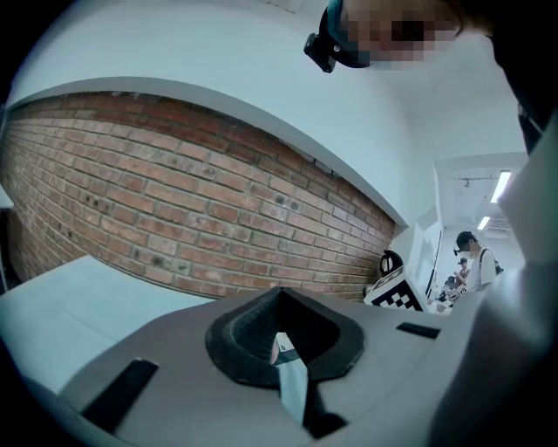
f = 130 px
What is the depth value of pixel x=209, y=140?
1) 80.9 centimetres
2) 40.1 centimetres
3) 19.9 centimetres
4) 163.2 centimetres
2) 40.1 centimetres
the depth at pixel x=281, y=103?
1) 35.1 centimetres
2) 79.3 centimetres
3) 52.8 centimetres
1) 35.1 centimetres
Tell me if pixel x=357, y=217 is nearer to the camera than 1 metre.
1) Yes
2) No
1) Yes
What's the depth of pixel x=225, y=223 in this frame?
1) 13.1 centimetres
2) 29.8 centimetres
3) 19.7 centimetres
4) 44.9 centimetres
4) 44.9 centimetres
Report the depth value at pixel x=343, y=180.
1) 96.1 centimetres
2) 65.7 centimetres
2) 65.7 centimetres
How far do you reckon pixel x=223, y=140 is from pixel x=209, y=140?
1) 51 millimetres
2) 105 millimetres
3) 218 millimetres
1) 51 millimetres
